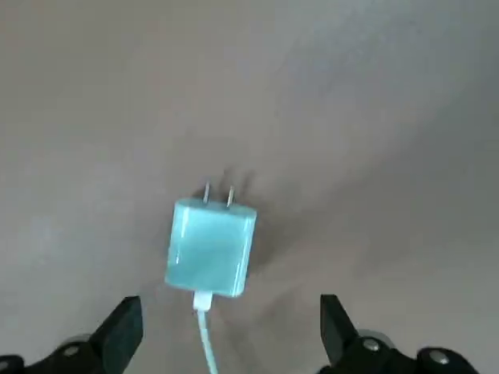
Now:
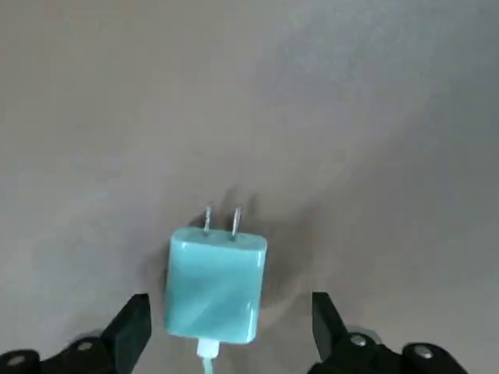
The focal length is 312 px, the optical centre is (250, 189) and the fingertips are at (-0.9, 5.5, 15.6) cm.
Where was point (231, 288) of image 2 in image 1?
[224, 248]
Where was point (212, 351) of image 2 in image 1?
[205, 304]
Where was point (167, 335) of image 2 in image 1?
[168, 287]
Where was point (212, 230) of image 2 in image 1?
[211, 201]
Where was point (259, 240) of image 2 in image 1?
[250, 211]
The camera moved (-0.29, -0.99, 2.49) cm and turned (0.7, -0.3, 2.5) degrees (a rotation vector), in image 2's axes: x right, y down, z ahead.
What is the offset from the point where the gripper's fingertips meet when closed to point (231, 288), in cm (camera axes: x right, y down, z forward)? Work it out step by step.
Same point in image 1: (224, 248)
Lens distortion: small
With the camera's turn undone = (224, 248) rotated by (-0.7, 0.3, -2.5) degrees = (228, 253)
Disparity in y = 253 - 288 = -35 px
Pixels from centre = 253 - 189 = 64 px
Depth = (focal length * move down - pixels from centre * move ahead) / disparity = (312 * (-0.99) - 64 * 2.49) / (-35) = (-308.88 - 159.36) / (-35) = -468.24 / (-35) = 13.4 cm
Right of the camera = (x - centre x) * depth / focal length = (231 - 250) * 13.4 / 312 = -0.8 cm
Down from the camera = (y - centre y) * depth / focal length = (288 - 189) * 13.4 / 312 = 4.3 cm
Offset = (right, down, depth) - fingertips = (-0.8, 4.3, 13.4) - (-0.9, 5.5, 15.6) = (0.1, -1.2, -2.2) cm
Would closing now pinch that exact spot? maybe
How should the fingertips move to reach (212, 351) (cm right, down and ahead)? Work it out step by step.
Same point in image 1: (205, 304)
Lens distortion: small
With the camera's turn undone = (205, 304) rotated by (-0.7, 0.3, -2.5) degrees = (212, 310)
Disparity in y = 310 - 351 = -41 px
Pixels from centre = 310 - 189 = 121 px
Depth = (focal length * move down - pixels from centre * move ahead) / disparity = (312 * (-0.99) - 121 * 2.49) / (-41) = (-308.88 - 301.29) / (-41) = -610.17 / (-41) = 14.9 cm
Right of the camera ~ -1.9 cm
Down from the camera ~ 7.9 cm
Offset = (right, down, depth) - fingertips = (-1.9, 7.9, 14.9) - (-0.9, 5.5, 15.6) = (-1.0, 2.4, -0.7) cm
Would closing now pinch that exact spot? no
